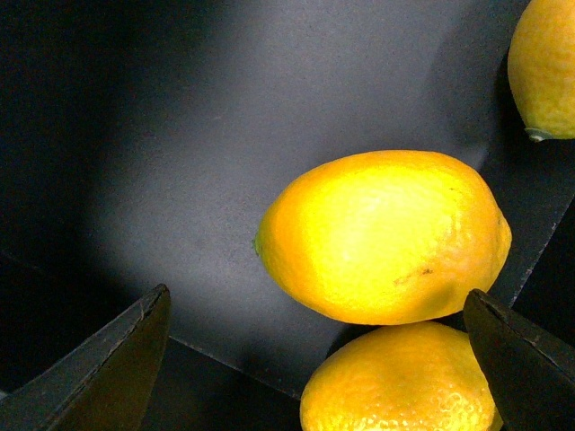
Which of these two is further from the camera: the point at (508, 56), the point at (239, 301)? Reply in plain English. The point at (239, 301) is the more distant one.
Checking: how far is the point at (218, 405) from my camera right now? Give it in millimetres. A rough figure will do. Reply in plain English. 159 mm.
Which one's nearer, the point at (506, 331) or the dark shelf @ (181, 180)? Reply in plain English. the point at (506, 331)
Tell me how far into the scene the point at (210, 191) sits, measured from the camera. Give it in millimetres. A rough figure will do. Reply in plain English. Roughly 171 mm from the viewpoint.
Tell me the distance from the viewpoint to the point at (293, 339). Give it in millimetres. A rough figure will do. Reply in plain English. It's roughly 172 mm from the lens.
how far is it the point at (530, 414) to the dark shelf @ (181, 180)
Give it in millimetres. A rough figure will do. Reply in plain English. I get 154 mm.
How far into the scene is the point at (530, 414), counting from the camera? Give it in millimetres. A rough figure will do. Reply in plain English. Roughly 77 mm.
